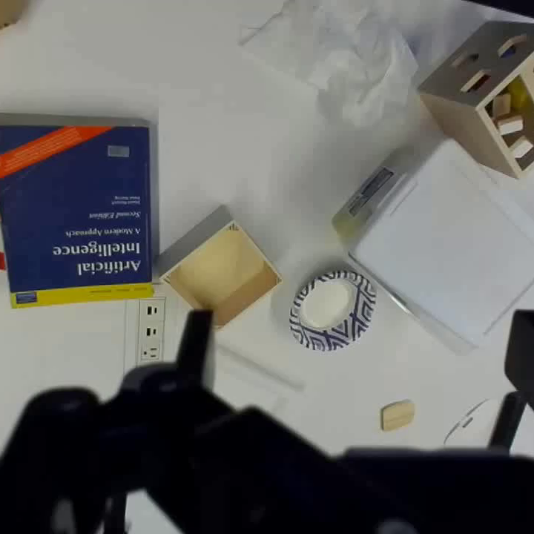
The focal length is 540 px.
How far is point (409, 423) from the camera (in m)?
1.13
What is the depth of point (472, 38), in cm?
77.8
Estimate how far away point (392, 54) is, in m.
0.74
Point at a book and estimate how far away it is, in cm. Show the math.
Pixel: (67, 162)
Edges: (67, 116), (74, 302)
Size in the image = √((74 - 67)² + (302 - 116)²) = 186 px
Real size ≈ 24.7 cm
Distance = focal length · real size / size in the image = 540 · 24.7 / 186 = 71.7 cm
